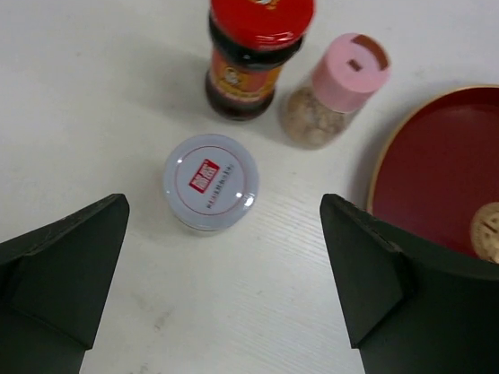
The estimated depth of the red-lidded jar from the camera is 208 mm.
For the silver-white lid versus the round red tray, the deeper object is the round red tray.
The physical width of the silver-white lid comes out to 59 mm.
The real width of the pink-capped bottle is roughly 43 mm.
